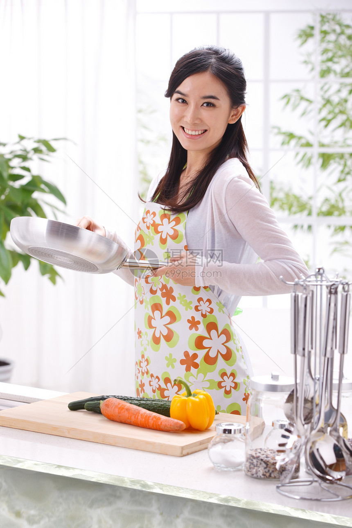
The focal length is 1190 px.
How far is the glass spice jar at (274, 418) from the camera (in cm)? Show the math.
Edges: (272, 373), (261, 478)
True size: about 17.7 cm
Size in the image = sqrt((272 - 261)^2 + (478 - 373)^2) = 106 px
Depth = focal length * true size / size in the image = 1190 * 17.7 / 106 = 198.7 cm
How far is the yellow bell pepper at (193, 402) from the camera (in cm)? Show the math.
Edges: (185, 381), (186, 427)
True size: about 8.5 cm
Size in the image = sqrt((186 - 185)^2 + (427 - 381)^2) = 46 px
Depth = focal length * true size / size in the image = 1190 * 8.5 / 46 = 219.9 cm
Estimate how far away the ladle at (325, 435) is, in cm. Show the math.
Edges: (329, 286), (329, 483)
True size: about 31.8 cm
Size in the image = 483 - 286 = 197 px
Depth = focal length * true size / size in the image = 1190 * 31.8 / 197 = 192.1 cm
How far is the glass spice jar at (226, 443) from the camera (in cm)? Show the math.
Edges: (226, 422), (226, 470)
True size: about 8.2 cm
Size in the image = 470 - 422 = 48 px
Depth = focal length * true size / size in the image = 1190 * 8.2 / 48 = 203.3 cm
